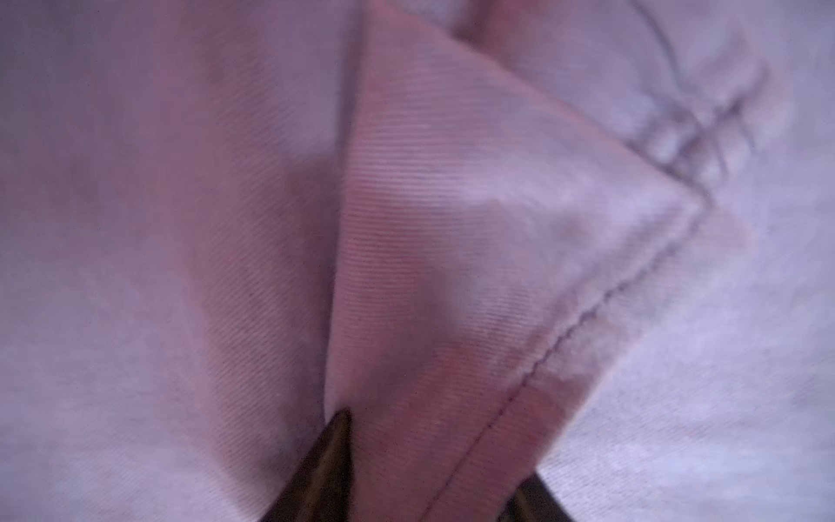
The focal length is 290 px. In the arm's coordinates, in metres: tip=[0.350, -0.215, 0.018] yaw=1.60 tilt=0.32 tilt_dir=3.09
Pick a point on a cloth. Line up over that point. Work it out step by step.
Cloth: pixel (384, 209)
Where the gripper would land: (415, 424)
Error right in the picture ≈ -0.008 m
Error up in the picture ≈ 0.064 m
Picture right, in the arm's axes = (cos(yaw), sin(yaw)) = (cos(1.60), sin(1.60)) = (-0.029, 1.000)
Picture up, in the arm's axes = (-sin(yaw), cos(yaw)) = (-1.000, -0.029)
Move = error right × picture right + error up × picture up = -0.008 × (-0.029, 1.000) + 0.064 × (-1.000, -0.029) = (-0.064, -0.010) m
Goal = tip + move = (0.350, -0.215) + (-0.064, -0.010) = (0.286, -0.225) m
Distance to move = √((-0.064)² + (-0.010)²) = 0.065 m
Lined up before moving (within 0.02 m)? 0.065 ≥ 0.02, so no
